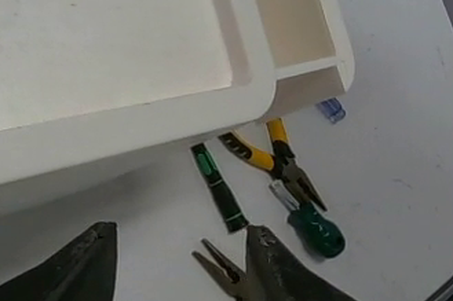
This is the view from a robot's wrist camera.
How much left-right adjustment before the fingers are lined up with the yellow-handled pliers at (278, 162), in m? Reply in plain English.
To be in line with the yellow-handled pliers at (278, 162), the fingertips should slide 0.083 meters right.

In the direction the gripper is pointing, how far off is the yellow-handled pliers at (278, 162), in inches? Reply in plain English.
The remaining forward travel before the fingers are even with the yellow-handled pliers at (278, 162) is 10.6 inches.

